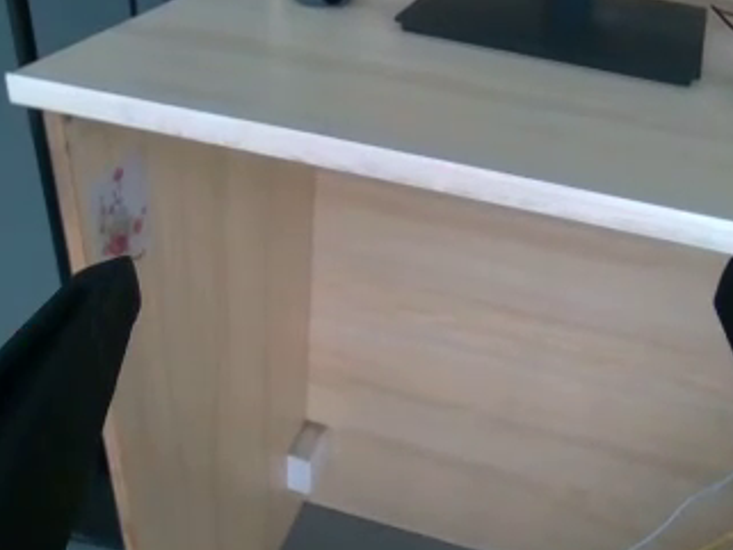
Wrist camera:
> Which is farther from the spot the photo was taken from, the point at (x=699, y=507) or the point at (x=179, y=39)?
the point at (x=699, y=507)
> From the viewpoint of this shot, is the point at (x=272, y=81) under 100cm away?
yes
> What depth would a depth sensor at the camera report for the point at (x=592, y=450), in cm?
105.3cm
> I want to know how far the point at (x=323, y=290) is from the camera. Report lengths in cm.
102.4cm
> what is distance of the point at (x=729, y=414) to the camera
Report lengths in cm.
95.6cm
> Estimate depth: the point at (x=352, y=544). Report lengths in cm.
124.4cm
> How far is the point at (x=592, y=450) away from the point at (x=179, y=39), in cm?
81.6cm
